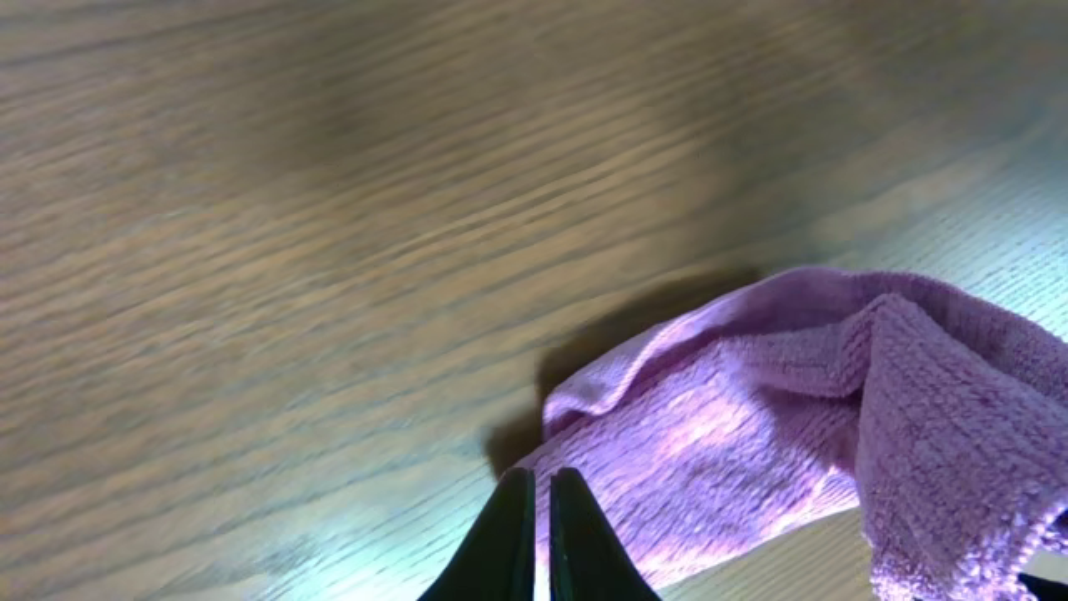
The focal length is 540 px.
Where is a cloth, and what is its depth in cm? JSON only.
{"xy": [843, 391], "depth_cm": 18.3}
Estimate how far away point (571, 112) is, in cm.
22.6
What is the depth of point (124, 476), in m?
0.189
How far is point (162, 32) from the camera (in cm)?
19.1
